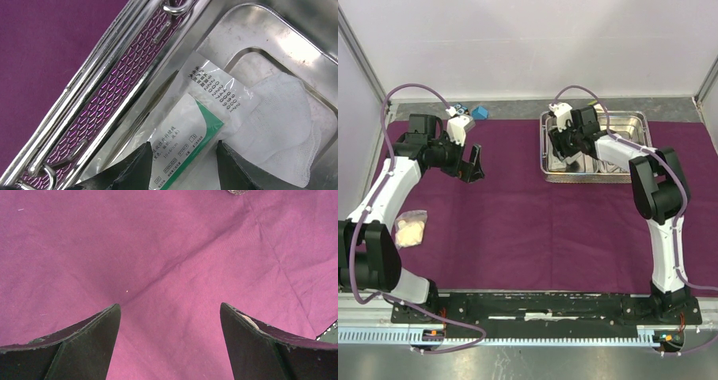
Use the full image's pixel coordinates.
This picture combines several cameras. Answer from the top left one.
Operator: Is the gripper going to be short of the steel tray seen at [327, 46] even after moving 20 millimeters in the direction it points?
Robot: yep
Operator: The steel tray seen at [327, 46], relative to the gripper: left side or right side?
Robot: right
